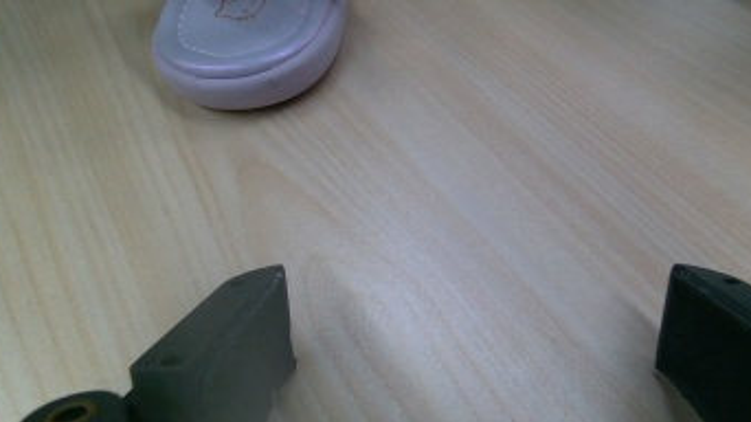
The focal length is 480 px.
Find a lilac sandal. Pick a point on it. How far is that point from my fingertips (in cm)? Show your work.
Where the fingertips would meet: at (469, 290), depth: about 11.2 cm
Lilac sandal: at (247, 51), depth: about 13.1 cm
Forward = object depth - fingertip depth = 13.1 - 11.2 = 1.9 cm
Right of the fingertips: about -6.0 cm
Down from the fingertips: about -6.5 cm
Straight-line distance = sqrt(forward^2 + right^2 + down^2) = sqrt(1.9^2 + (-6.0)^2 + (-6.5)^2) = 9.0 cm
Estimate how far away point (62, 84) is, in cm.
14.9
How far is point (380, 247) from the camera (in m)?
0.12
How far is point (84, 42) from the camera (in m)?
0.16
